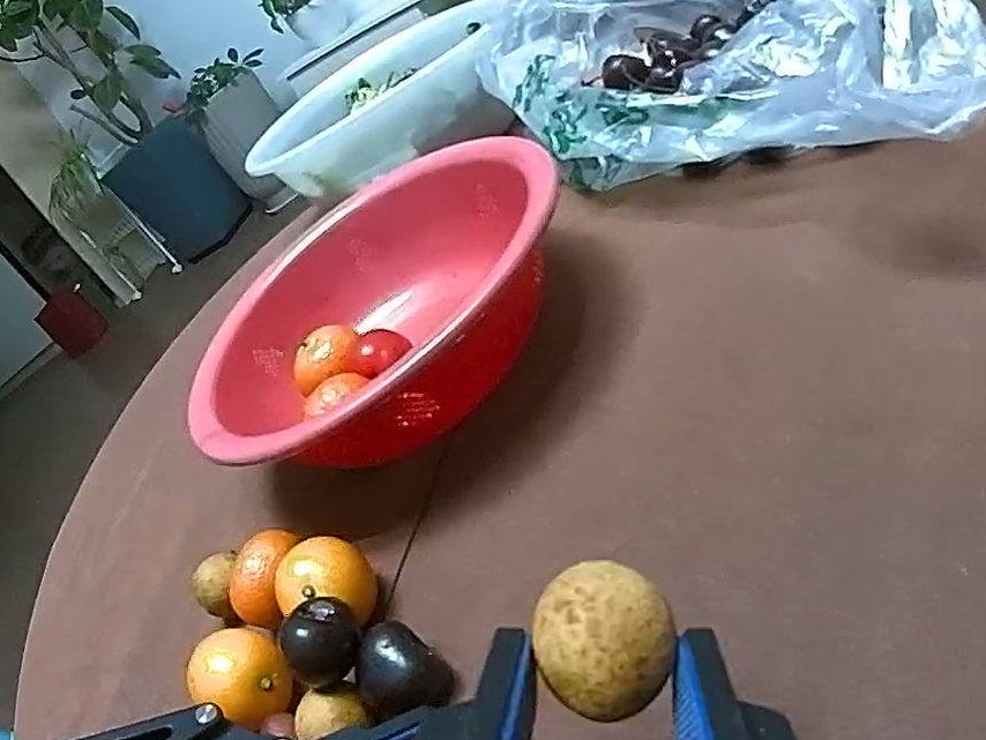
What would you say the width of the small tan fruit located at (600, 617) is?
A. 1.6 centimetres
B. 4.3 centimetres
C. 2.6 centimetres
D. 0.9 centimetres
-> C.
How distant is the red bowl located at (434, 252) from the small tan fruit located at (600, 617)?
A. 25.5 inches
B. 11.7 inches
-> B.
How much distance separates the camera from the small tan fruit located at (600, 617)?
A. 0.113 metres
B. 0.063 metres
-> A.
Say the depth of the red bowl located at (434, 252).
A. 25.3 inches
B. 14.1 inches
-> B.
